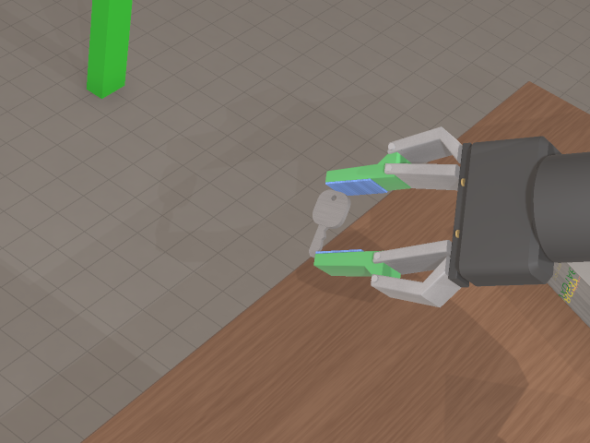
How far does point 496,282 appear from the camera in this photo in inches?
33.52

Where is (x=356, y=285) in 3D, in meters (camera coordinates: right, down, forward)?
(0.053, 0.055, 1.199)

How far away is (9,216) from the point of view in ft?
6.784

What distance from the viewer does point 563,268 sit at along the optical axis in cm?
121.3

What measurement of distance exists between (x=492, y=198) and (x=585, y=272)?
0.379 metres

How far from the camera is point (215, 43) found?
2.468 m

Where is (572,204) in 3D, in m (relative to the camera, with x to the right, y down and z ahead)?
(0.160, -0.010, 0.802)

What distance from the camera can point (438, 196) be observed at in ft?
4.278

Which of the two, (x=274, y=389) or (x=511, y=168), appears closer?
(x=511, y=168)

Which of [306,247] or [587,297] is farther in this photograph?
[306,247]

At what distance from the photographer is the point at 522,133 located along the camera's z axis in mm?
1396

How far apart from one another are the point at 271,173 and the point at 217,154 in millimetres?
95

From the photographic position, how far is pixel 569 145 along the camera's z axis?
139.3 cm

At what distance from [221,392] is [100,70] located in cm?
126.2

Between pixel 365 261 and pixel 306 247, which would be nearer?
pixel 365 261

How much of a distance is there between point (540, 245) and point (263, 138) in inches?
58.68

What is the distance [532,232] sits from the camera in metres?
0.828
